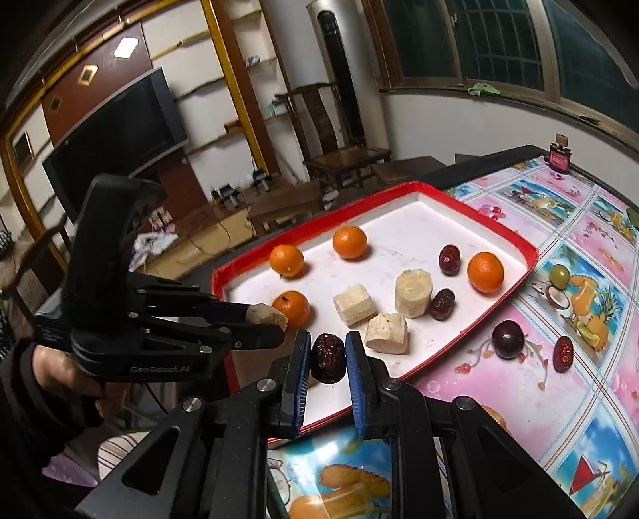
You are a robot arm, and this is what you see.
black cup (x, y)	not in the image
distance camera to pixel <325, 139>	1495 mm
